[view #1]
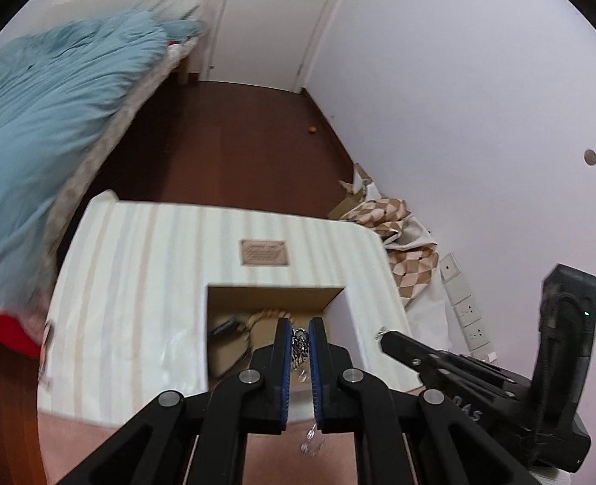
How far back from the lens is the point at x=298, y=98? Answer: About 2093 millimetres from the camera.
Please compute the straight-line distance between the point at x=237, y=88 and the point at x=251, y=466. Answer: 2347 millimetres
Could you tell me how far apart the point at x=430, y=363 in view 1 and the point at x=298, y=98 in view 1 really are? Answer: Looks like 2386 millimetres.
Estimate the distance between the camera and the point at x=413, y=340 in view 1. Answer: It's about 175 millimetres away.
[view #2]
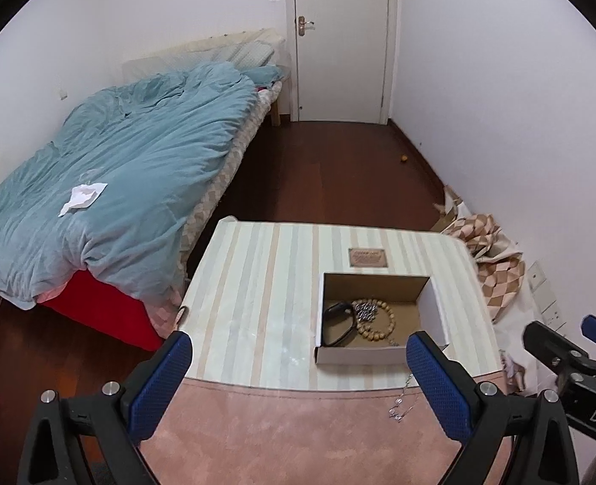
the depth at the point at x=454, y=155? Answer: 1231 millimetres from the camera.
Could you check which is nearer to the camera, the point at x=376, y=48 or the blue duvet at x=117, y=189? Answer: Should be the blue duvet at x=117, y=189.
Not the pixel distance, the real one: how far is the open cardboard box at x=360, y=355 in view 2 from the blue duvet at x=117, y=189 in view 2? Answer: Straight line: 527 millimetres.
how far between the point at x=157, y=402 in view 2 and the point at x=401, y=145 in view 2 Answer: Around 2247 millimetres.
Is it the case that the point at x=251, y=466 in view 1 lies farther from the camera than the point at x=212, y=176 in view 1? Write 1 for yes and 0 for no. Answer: 0
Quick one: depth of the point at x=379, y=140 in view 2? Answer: 1990 millimetres from the camera.
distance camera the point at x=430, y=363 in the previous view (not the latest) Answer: Roughly 144 millimetres from the viewpoint.
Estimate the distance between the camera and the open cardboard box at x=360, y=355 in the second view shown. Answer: Its depth is about 313 millimetres.
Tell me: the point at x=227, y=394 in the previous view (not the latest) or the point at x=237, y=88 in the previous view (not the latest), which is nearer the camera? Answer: The point at x=227, y=394 in the previous view (not the latest) is closer.
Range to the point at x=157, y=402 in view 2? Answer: Approximately 68 millimetres.
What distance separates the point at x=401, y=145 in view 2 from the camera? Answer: Around 1937 millimetres.
